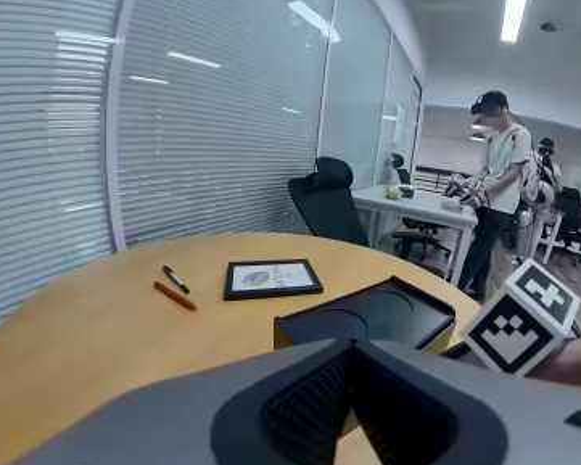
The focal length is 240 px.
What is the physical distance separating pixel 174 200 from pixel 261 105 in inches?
21.84

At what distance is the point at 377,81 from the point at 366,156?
713 millimetres

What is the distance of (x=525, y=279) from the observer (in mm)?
138

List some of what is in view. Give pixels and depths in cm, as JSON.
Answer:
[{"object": "box", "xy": [370, 314], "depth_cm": 33.3}]

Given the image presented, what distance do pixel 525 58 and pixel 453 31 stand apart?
1.20 metres

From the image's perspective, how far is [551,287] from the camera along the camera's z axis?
0.414 ft

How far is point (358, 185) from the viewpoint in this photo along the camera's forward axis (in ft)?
6.69

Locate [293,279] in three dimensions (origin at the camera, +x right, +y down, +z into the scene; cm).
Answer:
(0.6, 10.6, 55.1)

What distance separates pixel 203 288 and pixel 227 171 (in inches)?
24.10

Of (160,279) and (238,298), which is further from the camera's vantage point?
(160,279)

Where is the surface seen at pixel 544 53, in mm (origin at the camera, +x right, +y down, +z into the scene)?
(3420, -2603, 1722)

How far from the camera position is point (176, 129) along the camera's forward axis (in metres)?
0.79

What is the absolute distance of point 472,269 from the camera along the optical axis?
4.971ft

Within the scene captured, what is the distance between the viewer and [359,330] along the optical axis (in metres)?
0.30

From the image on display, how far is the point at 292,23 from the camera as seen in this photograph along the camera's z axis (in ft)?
3.23

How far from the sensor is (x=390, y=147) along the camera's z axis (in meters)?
2.48

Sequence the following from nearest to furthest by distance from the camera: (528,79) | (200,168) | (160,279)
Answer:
(160,279)
(200,168)
(528,79)

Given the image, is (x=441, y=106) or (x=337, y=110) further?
(x=441, y=106)
